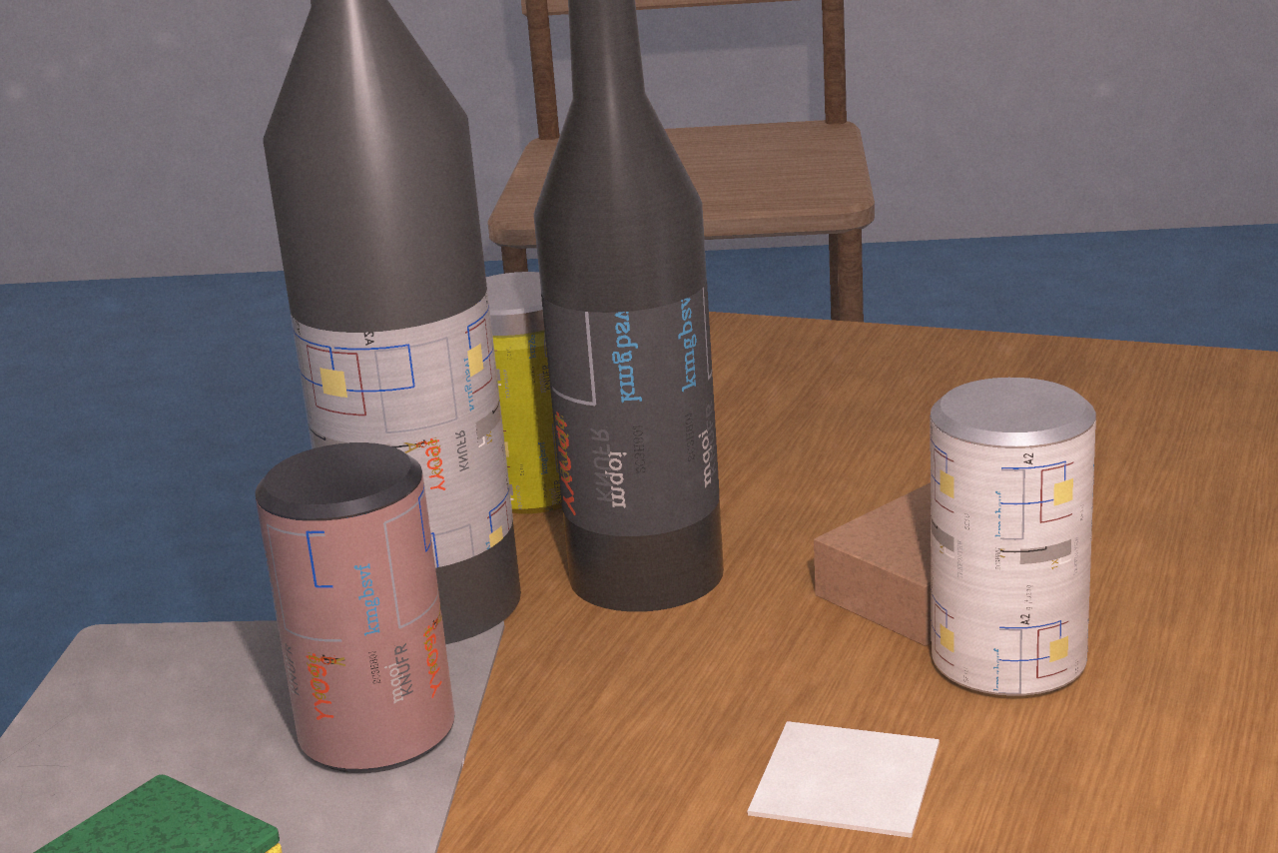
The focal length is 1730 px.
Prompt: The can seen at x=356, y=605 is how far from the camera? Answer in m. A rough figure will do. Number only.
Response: 0.7

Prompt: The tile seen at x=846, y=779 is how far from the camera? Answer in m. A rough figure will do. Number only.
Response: 0.7

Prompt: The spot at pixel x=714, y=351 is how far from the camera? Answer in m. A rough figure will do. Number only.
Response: 1.1

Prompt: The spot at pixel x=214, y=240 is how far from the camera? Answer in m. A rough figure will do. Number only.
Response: 3.4

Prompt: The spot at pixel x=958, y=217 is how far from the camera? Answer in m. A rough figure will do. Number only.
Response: 3.3

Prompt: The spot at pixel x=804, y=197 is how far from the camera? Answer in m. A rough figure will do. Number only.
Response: 2.0

